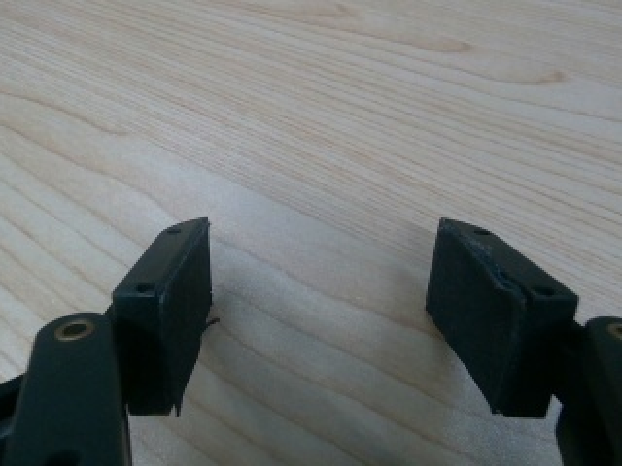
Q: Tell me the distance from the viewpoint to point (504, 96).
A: 149 mm
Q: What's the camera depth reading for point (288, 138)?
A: 136 mm
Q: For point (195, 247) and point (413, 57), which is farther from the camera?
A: point (413, 57)
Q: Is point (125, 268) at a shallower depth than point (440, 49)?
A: yep
